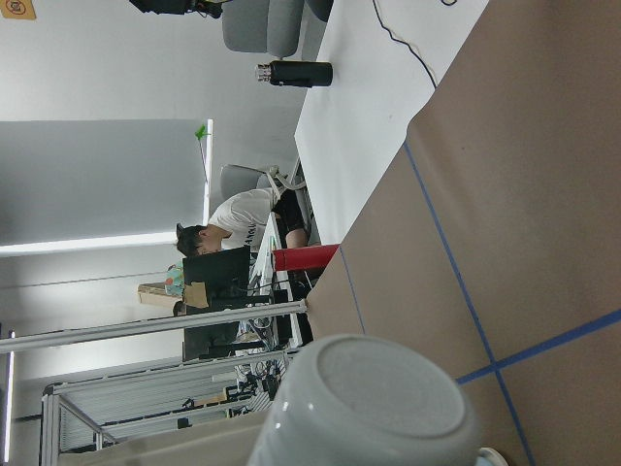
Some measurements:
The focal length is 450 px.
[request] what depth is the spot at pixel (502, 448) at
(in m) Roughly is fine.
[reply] About 0.61 meters.
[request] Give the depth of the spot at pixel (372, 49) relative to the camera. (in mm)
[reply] About 1101 millimeters.
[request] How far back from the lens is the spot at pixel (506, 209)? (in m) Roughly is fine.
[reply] About 0.57 meters.
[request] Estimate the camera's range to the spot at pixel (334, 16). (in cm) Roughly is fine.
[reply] About 130 centimeters.
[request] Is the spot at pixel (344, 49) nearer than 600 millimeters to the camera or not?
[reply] Nope.
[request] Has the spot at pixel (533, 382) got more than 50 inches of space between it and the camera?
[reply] Nope.
